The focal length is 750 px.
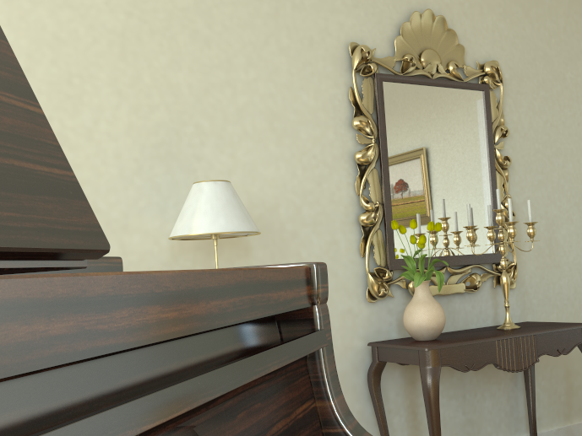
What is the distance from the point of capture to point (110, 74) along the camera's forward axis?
3334 mm

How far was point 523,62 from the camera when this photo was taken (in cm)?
458

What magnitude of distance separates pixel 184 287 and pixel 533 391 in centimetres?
408

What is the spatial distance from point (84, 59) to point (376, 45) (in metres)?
1.56

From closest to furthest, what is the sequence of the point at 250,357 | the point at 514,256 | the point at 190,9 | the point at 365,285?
the point at 250,357 < the point at 190,9 < the point at 365,285 < the point at 514,256

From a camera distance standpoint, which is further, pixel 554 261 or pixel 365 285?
pixel 554 261

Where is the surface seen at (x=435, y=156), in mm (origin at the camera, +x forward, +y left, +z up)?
(4104, -798, 341)

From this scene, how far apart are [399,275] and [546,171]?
1331mm

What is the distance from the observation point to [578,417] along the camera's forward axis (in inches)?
178

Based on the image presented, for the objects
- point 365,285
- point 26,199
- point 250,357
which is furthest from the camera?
point 365,285

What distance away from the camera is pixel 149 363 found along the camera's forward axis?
0.58m

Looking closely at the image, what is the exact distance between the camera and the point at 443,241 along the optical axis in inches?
160

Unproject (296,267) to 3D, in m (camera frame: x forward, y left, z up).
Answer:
(0.84, -0.01, -0.06)

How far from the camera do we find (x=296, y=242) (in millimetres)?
3691

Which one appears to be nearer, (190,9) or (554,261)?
(190,9)

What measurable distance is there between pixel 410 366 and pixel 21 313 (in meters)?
3.74

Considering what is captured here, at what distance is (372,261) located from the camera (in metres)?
3.90

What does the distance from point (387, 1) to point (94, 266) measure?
349 centimetres

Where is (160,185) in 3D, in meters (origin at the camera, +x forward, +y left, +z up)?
(3.39, 0.58, 0.15)

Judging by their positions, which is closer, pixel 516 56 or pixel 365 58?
pixel 365 58

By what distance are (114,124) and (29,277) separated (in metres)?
3.04

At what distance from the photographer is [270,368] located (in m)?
0.67

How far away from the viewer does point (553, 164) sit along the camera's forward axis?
182 inches
